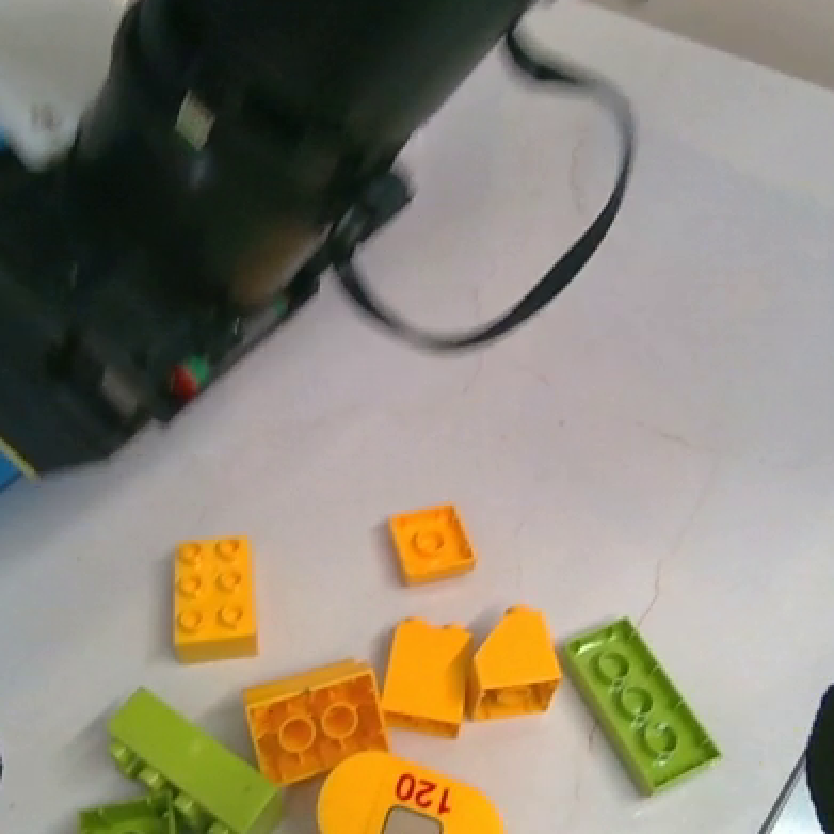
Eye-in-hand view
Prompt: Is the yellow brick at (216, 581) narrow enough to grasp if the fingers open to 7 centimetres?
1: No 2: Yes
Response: 2: Yes

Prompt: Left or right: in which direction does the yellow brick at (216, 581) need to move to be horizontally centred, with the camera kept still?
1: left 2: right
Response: 2: right

